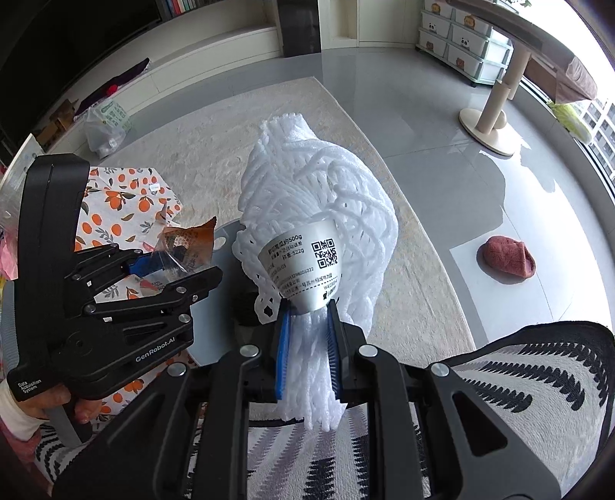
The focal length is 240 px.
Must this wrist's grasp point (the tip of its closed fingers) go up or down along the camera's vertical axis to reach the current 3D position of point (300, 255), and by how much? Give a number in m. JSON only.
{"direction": "up", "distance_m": 0.033}

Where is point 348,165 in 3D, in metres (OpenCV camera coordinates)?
(0.021, -0.041, 0.112)

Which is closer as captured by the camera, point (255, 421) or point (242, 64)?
point (255, 421)

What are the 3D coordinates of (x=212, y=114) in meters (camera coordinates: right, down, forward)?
(-0.444, -0.629, 0.925)

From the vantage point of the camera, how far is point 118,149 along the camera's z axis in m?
0.97

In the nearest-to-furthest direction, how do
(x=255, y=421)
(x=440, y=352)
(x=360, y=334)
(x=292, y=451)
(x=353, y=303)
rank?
(x=360, y=334) → (x=353, y=303) → (x=292, y=451) → (x=255, y=421) → (x=440, y=352)

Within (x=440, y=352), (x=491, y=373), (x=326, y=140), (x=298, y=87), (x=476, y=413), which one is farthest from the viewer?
(x=298, y=87)

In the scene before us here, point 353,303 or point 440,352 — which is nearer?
point 353,303

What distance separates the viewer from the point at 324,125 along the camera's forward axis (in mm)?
800

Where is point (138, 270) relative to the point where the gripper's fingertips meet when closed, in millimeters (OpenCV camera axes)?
(-131, -18, 21)

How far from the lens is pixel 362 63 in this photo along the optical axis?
110.4 cm

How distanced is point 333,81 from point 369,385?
4.234ft

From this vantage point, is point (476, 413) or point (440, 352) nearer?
point (476, 413)

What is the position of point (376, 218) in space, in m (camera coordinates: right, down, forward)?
(0.036, -0.015, 0.118)

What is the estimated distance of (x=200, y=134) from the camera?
859 millimetres

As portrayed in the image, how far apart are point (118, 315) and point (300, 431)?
33.2 cm

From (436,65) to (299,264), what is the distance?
6.301 feet

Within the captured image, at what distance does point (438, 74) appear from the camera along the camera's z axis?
105.7 cm

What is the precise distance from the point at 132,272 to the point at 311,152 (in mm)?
154

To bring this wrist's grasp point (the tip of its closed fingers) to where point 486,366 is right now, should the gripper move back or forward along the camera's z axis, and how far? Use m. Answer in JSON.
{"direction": "forward", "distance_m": 0.088}

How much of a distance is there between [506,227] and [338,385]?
0.85m

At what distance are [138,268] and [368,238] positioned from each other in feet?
0.54

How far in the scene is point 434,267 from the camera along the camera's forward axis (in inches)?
21.37

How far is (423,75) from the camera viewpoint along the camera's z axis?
1037mm

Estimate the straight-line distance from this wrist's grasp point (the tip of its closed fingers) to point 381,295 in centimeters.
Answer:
44.1

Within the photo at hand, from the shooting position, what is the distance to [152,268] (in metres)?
0.16

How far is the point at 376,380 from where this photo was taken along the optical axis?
0.06 metres
